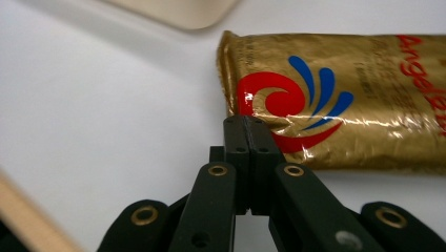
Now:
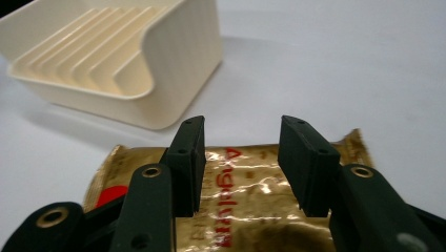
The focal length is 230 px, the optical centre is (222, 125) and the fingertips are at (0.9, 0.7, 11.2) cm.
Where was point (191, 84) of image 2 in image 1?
out of view
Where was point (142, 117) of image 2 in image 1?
[177, 7]
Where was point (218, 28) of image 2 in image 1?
out of view
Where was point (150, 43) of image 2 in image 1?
out of view
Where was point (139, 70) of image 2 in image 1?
out of view
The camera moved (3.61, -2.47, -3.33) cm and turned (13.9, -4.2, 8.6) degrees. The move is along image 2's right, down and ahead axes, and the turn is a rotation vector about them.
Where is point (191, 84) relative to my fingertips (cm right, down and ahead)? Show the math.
Same point in image 1: out of view, so can't triangulate
Depth ≈ 21.4 cm
Right of the camera = (x - centre x) · depth / focal length = (191 - 222) · 21.4 / 230 = -2.9 cm
Down from the camera = (y - centre y) · depth / focal length = (84 - 125) · 21.4 / 230 = -3.8 cm
From the fingertips = (right, down, depth) - fingertips = (-2.9, -3.8, 21.4) - (0.9, 0.7, 11.2) = (-3.8, -4.5, 10.2) cm
Would the fingertips close on that exact spot? no
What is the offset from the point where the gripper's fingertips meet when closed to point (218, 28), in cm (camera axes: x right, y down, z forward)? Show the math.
Same point in image 1: out of view, so can't triangulate
Depth ≈ 23.0 cm
Right of the camera = (x - centre x) · depth / focal length = (218 - 222) · 23.0 / 230 = -0.4 cm
Down from the camera = (y - centre y) · depth / focal length = (28 - 125) · 23.0 / 230 = -9.7 cm
From the fingertips = (right, down, depth) - fingertips = (-0.4, -9.7, 23.0) - (0.9, 0.7, 11.2) = (-1.3, -10.4, 11.8) cm
Would the fingertips close on that exact spot? no
